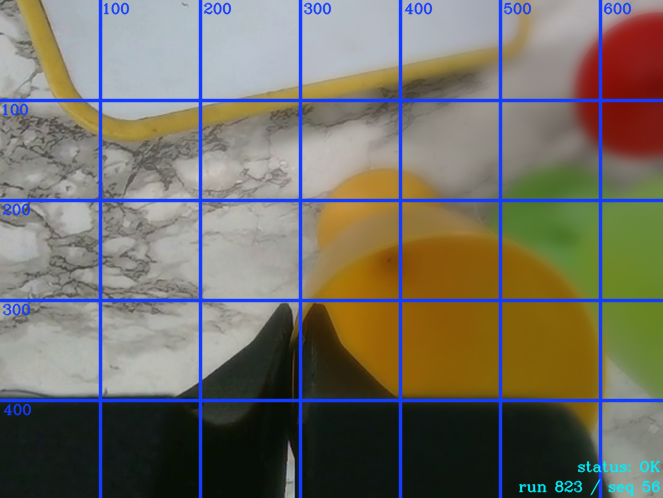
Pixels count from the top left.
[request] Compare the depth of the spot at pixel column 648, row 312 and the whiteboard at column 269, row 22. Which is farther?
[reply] Looks like the whiteboard at column 269, row 22.
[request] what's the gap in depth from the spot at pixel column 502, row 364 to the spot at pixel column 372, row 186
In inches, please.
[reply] The gap is 4.4 in.
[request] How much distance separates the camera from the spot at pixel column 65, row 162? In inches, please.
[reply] 11.1 in.
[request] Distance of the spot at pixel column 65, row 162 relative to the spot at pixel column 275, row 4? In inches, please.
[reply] 7.3 in or so.
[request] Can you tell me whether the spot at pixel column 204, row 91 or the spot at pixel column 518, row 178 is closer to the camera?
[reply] It looks like the spot at pixel column 204, row 91 is nearer.
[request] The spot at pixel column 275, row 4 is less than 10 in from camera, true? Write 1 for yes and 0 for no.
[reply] 1
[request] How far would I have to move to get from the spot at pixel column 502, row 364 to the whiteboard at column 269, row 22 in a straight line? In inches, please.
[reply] Roughly 5.5 in in a straight line.
